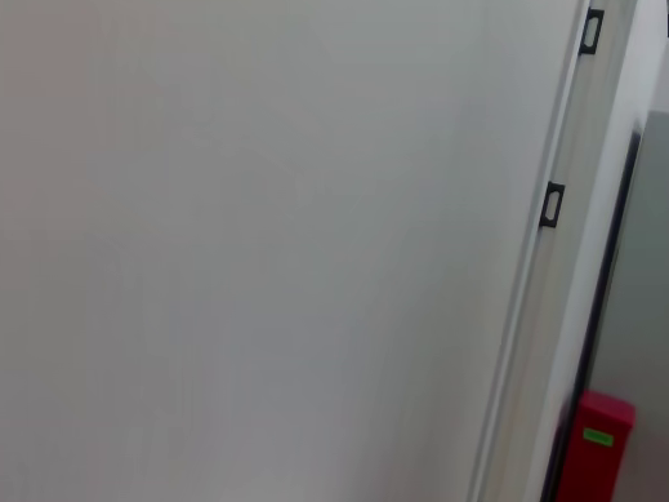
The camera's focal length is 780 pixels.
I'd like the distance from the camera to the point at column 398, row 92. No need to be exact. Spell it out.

sixty-five centimetres

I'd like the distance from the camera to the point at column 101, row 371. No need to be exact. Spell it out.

thirty-nine centimetres

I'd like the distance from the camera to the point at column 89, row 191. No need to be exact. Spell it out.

thirty-five centimetres

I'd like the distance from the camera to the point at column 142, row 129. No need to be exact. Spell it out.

thirty-eight centimetres

